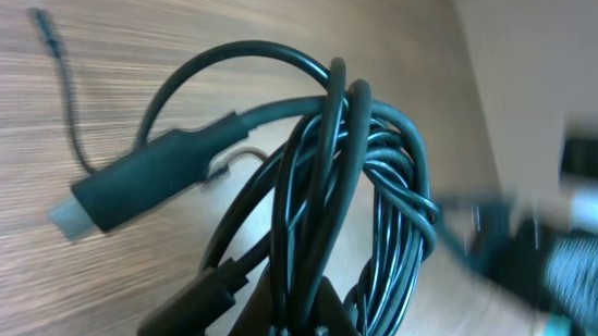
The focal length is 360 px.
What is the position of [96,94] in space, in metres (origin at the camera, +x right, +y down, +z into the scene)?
(-0.132, -0.048, 0.228)

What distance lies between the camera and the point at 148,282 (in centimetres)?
23.0

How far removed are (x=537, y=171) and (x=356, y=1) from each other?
1.874ft

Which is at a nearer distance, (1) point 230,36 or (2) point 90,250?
(2) point 90,250

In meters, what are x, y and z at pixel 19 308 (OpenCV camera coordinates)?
(-0.147, 0.074, 0.182)

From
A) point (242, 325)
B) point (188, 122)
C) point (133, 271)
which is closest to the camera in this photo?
point (242, 325)

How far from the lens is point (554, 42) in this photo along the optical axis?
72.4cm

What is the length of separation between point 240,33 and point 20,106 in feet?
0.615

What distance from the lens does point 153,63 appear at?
0.260m

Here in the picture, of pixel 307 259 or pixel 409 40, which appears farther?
pixel 409 40

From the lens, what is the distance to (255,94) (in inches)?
12.85

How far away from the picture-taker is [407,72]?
56.7 cm

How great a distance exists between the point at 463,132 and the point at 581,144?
50.0 cm

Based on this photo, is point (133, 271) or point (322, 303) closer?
point (322, 303)

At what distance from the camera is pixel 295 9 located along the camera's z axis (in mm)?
392

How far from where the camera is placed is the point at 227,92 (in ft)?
0.995

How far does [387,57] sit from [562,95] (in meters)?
0.459

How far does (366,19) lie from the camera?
502 millimetres

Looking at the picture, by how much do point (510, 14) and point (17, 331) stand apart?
949 mm

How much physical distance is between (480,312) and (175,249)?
56.7 cm

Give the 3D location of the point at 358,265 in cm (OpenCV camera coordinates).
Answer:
(6.5, 10.8, 38.8)

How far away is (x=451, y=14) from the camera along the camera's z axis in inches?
30.87

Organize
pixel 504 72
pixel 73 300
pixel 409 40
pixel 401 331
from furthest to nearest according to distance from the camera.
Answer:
pixel 504 72 → pixel 409 40 → pixel 401 331 → pixel 73 300
